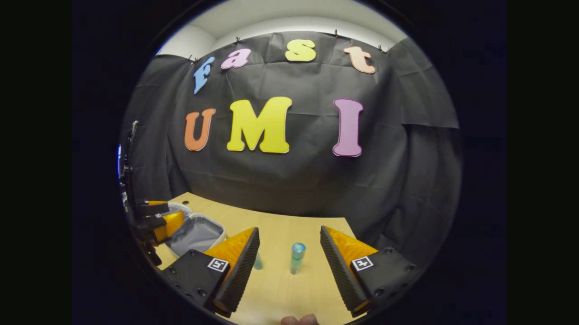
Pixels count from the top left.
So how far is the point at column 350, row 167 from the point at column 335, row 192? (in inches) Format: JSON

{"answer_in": 6.8}

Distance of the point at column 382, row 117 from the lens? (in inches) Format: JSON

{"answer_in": 25.2}

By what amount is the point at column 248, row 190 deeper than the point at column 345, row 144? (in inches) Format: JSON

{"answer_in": 5.7}

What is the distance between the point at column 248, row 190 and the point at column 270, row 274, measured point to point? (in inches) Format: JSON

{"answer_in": 21.6}

